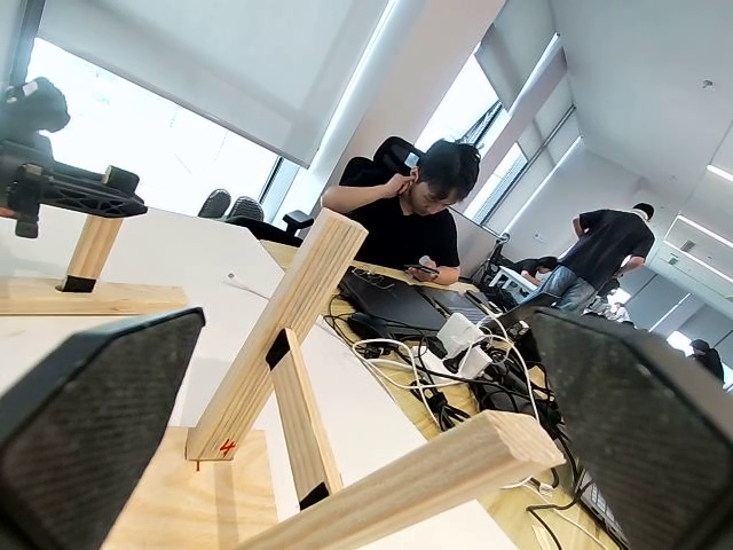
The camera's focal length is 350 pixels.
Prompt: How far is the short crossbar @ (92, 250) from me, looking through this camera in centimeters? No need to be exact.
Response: 33

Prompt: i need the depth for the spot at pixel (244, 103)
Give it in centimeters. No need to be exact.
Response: 160

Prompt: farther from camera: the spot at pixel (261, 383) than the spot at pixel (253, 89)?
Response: No

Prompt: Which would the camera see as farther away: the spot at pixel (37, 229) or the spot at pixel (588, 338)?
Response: spot at pixel (37, 229)

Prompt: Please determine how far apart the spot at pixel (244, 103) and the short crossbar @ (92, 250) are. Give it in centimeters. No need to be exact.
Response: 156

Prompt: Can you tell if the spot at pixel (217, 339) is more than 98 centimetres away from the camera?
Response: No

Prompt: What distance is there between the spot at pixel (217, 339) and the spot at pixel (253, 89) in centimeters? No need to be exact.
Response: 156

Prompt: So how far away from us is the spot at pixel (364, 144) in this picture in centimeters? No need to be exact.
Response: 175

